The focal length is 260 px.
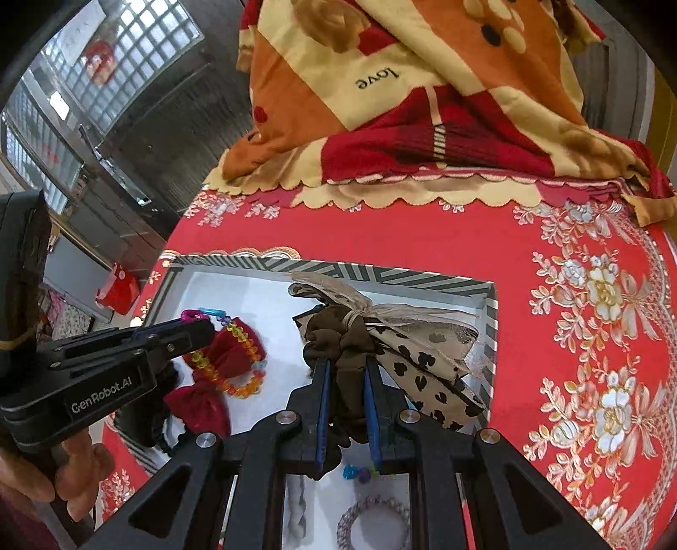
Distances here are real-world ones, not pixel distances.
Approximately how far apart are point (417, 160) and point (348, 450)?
28.5 cm

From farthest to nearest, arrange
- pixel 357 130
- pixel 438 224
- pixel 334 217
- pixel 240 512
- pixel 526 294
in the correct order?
1. pixel 357 130
2. pixel 334 217
3. pixel 438 224
4. pixel 526 294
5. pixel 240 512

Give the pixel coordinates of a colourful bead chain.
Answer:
[237,364]

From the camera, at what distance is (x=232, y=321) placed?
21.1cm

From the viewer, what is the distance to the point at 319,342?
12.3 cm

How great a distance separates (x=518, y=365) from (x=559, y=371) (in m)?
0.036

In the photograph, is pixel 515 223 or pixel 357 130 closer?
pixel 515 223

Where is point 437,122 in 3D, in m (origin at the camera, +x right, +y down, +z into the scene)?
(0.119, -0.220, 0.252)

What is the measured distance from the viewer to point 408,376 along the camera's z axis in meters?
0.113

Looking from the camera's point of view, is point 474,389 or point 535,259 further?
point 535,259

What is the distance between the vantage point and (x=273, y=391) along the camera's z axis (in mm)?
191

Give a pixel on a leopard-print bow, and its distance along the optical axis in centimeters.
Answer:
(406, 351), 11.1 centimeters

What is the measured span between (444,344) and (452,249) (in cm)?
12.3

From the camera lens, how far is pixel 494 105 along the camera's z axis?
196 mm

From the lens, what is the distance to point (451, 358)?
10.8 cm

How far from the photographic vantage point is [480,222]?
20.8 cm

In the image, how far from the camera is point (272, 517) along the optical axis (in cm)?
4.2

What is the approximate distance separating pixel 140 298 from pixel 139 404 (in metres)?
0.179

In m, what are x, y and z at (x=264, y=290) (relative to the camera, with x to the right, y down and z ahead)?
(-0.072, -0.009, 0.239)
